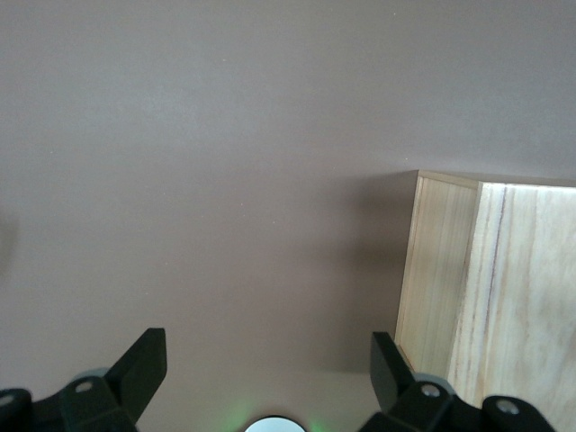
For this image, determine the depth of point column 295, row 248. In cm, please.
65.1 cm
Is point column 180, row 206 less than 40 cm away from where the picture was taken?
no
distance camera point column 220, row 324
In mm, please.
683 mm
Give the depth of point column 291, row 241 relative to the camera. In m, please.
0.648 m
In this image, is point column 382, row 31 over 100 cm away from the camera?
no
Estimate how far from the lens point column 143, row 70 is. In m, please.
0.587 m
